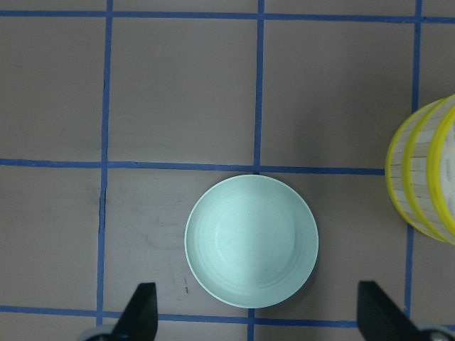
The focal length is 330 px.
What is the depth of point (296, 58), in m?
0.52
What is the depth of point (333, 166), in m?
0.52
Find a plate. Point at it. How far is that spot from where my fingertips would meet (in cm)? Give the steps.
Where the fingertips would meet: at (254, 289), depth: about 16.0 cm
Plate: at (252, 241), depth: about 51.6 cm
Forward = object depth - fingertip depth = 51.6 - 16.0 = 35.6 cm
Right of the fingertips: about 2.2 cm
Down from the fingertips: about 5.5 cm
Total distance = sqrt(forward^2 + right^2 + down^2) = sqrt(35.6^2 + 2.2^2 + 5.5^2) = 36.1 cm
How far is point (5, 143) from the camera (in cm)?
53.2
